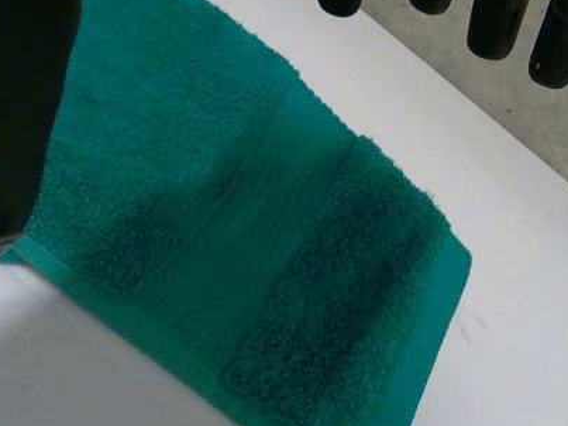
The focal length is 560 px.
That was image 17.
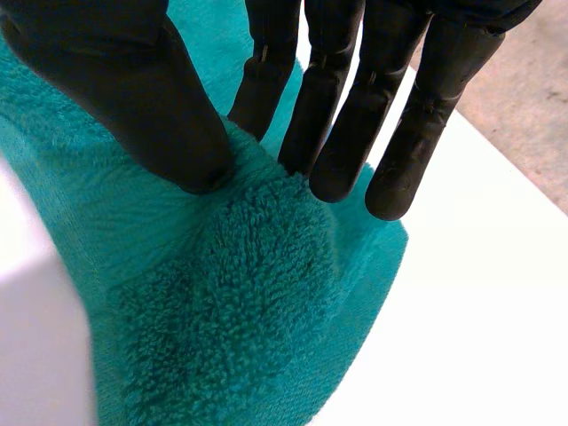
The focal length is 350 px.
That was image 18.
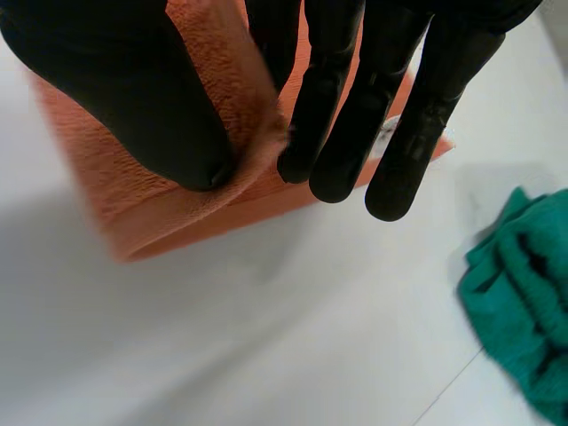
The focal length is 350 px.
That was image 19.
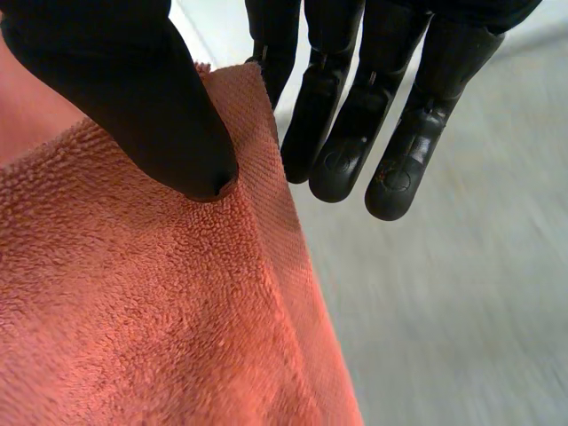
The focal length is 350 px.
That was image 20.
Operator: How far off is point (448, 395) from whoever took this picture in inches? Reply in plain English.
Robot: Point (448, 395) lies at roughly 19.0 in from the camera.
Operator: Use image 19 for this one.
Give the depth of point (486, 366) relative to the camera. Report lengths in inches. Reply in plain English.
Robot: The distance from the camera to point (486, 366) is 11.4 in.
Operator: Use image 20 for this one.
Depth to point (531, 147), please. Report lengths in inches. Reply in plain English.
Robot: Seen from the camera, point (531, 147) lies at a depth of 24.6 in.
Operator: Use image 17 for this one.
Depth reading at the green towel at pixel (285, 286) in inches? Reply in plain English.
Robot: The z-distance from the camera to the green towel at pixel (285, 286) is 8.9 in.
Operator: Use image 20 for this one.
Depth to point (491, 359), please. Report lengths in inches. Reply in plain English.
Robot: The camera sees point (491, 359) at a depth of 19.2 in.
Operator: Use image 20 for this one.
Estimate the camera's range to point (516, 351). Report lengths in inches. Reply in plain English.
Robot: In camera coordinates, point (516, 351) has a depth of 19.0 in.
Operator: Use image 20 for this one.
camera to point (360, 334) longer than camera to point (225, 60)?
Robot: Nope
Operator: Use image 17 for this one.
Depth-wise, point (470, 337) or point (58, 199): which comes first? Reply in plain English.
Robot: Looking at point (470, 337) and point (58, 199), the camera sits closer to point (58, 199).
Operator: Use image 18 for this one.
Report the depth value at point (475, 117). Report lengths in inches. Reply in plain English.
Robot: The estimated depth of point (475, 117) from the camera is 23.3 in.
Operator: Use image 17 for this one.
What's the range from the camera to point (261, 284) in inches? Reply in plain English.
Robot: The z-distance from the camera to point (261, 284) is 8.7 in.
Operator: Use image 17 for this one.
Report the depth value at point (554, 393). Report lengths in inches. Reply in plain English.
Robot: The camera is separated from point (554, 393) by 11.0 in.
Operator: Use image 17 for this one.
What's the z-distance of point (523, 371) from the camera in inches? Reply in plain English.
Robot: Seen from the camera, point (523, 371) lies at a depth of 11.0 in.
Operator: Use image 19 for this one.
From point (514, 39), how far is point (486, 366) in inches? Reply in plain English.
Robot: Going straight from point (514, 39) to point (486, 366) covers 16.6 in.
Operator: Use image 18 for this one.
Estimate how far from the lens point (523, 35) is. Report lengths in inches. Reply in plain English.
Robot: The camera sees point (523, 35) at a depth of 20.5 in.
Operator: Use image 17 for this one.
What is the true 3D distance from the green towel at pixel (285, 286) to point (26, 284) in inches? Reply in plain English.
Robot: Going straight from the green towel at pixel (285, 286) to point (26, 284) covers 3.8 in.
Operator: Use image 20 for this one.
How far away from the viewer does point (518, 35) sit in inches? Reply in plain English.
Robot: Seen from the camera, point (518, 35) lies at a depth of 28.7 in.
